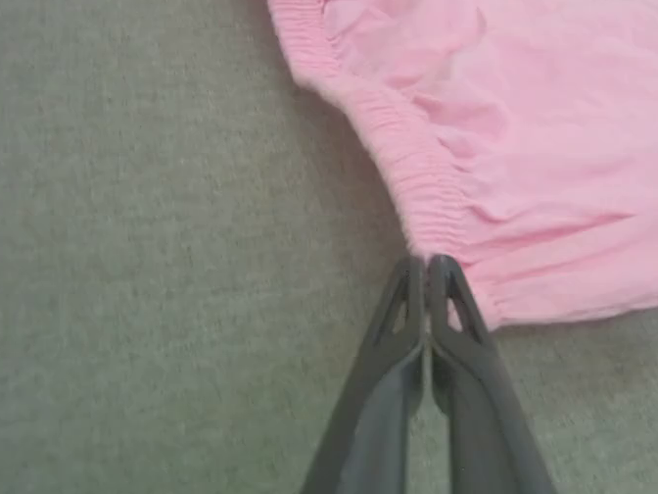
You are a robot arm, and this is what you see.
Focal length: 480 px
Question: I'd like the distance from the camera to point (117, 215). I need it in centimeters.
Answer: About 15.7 cm.

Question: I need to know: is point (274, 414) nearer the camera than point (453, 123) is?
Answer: Yes.

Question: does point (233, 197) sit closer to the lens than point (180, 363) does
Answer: No.

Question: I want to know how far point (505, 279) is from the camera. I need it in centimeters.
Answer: About 14.7 cm.

